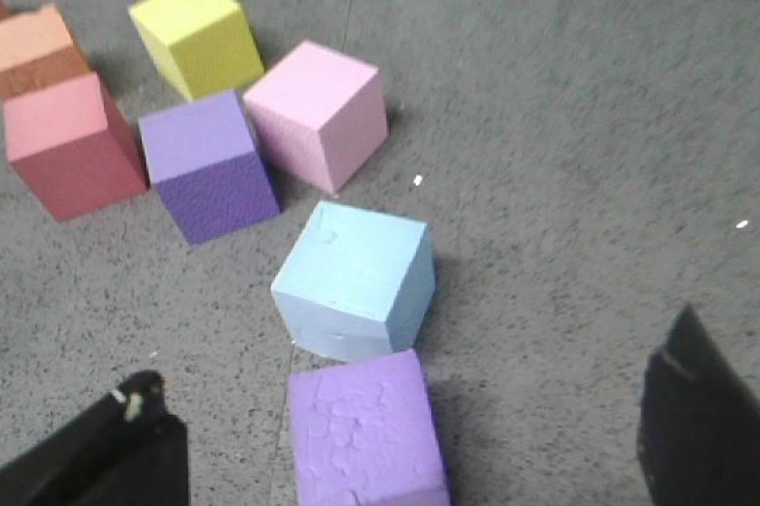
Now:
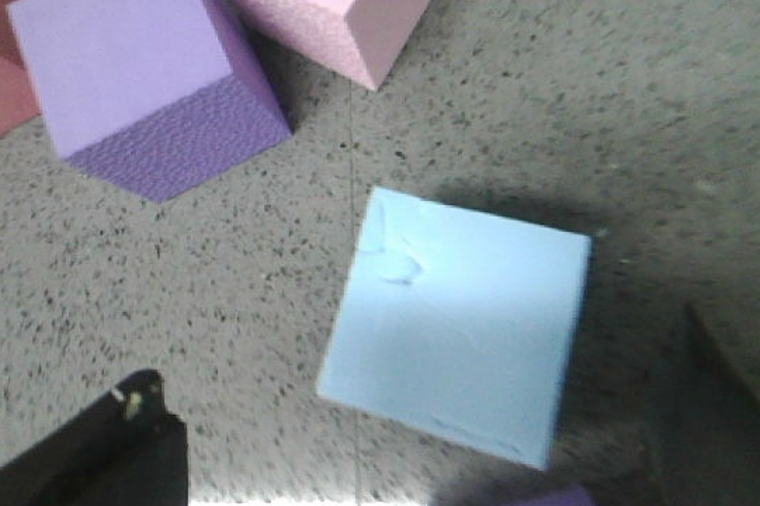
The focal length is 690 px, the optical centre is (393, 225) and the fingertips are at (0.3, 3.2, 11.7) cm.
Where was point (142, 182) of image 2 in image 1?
[187, 221]
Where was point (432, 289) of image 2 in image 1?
[341, 245]
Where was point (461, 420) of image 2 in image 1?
[347, 301]
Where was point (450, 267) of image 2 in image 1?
[352, 236]
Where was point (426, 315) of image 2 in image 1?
[336, 255]
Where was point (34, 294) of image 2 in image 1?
[97, 291]
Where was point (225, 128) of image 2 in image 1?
[243, 192]
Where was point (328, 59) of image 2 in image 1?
[307, 173]
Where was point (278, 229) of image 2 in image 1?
[262, 261]
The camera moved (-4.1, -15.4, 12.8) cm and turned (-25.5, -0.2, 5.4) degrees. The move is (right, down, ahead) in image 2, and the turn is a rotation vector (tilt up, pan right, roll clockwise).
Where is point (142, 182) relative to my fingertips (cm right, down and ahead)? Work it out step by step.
Same point in image 1: (187, 221)
Lens distortion: small
Corrected for the turn = (187, 221) rotated by (25.5, 0.2, -5.4) degrees = (153, -85)
Disparity in y = -85 - 182 = -267 px
Pixels from centre = -85 - 225 = -310 px
Depth = (focal length × move down - pixels from centre × move ahead) / disparity = (690 × (-15.4) - (-310) × 12.8) / (-267) = (-10626 - (-3968)) / (-267) = -6658 / (-267) = 24.9 cm
Right of the camera = (x - centre x) × depth / focal length = (142 - 393) × 24.9 / 690 = -9.1 cm
Down from the camera = (y - centre y) × depth / focal length = (182 - 225) × 24.9 / 690 = -1.6 cm
From the fingertips = (right, down, depth) - fingertips = (-9.1, -1.6, 24.9) - (0.3, 3.2, 11.7) = (-9.4, -4.8, 13.2) cm
Would the fingertips close on that exact spot? no
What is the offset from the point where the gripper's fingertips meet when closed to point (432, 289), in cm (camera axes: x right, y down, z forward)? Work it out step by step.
Same point in image 1: (341, 245)
Lens distortion: small
Corrected for the turn = (341, 245) rotated by (25.5, 0.2, -5.4) degrees = (326, -74)
Disparity in y = -74 - 289 = -363 px
Pixels from centre = -74 - 225 = -299 px
Depth = (focal length × move down - pixels from centre × move ahead) / disparity = (690 × (-15.4) - (-299) × 12.8) / (-363) = (-10626 - (-3827.2)) / (-363) = -6798.8 / (-363) = 18.7 cm
Right of the camera = (x - centre x) × depth / focal length = (432 - 393) × 18.7 / 690 = 1.1 cm
Down from the camera = (y - centre y) × depth / focal length = (289 - 225) × 18.7 / 690 = 1.7 cm
From the fingertips = (right, down, depth) - fingertips = (1.1, 1.7, 18.7) - (0.3, 3.2, 11.7) = (0.8, -1.5, 7.0) cm
Would the fingertips close on that exact spot? no
